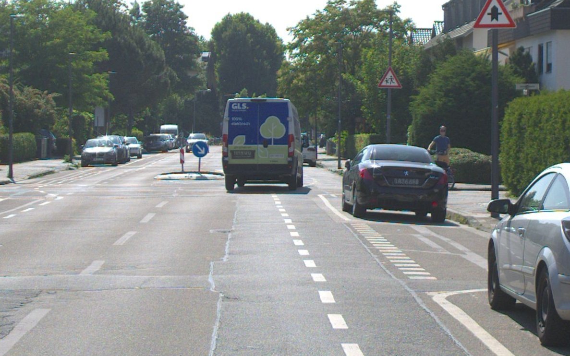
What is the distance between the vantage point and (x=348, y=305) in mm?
14531

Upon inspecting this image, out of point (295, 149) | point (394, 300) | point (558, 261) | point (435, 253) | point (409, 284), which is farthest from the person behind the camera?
point (295, 149)

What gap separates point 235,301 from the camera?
14.9 metres

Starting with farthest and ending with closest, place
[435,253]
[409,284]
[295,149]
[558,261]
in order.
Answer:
[295,149] → [435,253] → [409,284] → [558,261]

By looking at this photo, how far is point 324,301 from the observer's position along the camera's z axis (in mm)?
14945

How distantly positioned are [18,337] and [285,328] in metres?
2.11

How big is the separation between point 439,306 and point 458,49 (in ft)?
203

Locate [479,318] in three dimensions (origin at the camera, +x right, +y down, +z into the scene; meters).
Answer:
(1.64, 1.18, 13.88)

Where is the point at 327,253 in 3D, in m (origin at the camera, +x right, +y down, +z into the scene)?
(0.53, 0.94, 20.57)

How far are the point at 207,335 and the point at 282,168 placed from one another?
108ft

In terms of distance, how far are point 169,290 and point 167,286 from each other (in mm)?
570

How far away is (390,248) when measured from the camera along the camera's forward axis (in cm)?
2186

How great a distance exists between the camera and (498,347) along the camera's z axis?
1202 cm

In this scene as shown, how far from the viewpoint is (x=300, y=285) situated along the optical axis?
53.4ft

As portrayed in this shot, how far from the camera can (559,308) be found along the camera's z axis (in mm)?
12251

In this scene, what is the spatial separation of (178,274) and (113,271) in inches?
36.4

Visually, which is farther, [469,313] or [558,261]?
[469,313]

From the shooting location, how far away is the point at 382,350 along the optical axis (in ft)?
38.2

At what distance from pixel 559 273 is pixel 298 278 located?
489 cm

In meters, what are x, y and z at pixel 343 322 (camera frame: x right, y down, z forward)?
(0.47, 1.16, 13.30)

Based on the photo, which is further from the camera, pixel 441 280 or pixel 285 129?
pixel 285 129

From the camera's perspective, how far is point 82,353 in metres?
11.2

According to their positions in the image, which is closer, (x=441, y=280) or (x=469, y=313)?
(x=469, y=313)
